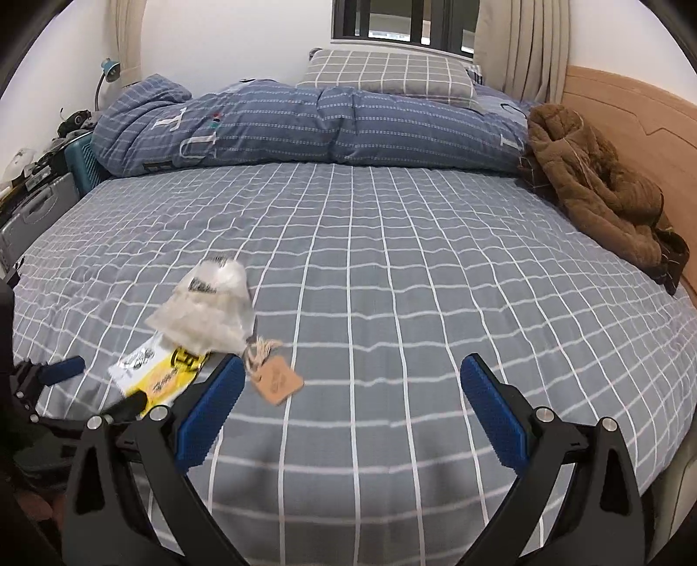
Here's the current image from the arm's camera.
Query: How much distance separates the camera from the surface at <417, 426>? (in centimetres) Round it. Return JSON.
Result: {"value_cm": 18}
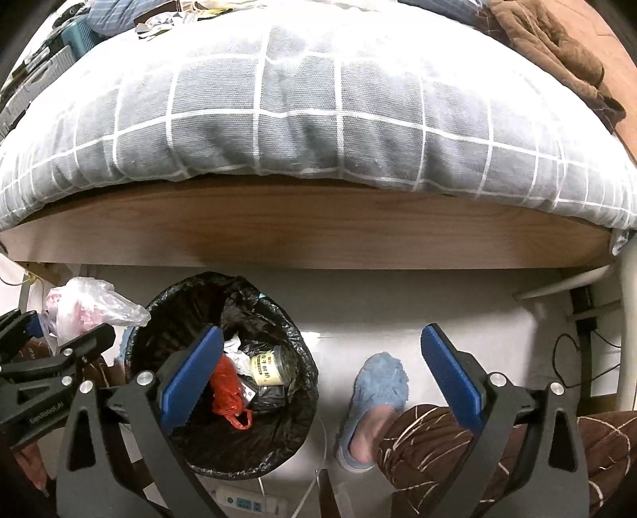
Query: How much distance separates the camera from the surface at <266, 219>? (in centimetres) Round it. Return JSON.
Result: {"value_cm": 21}
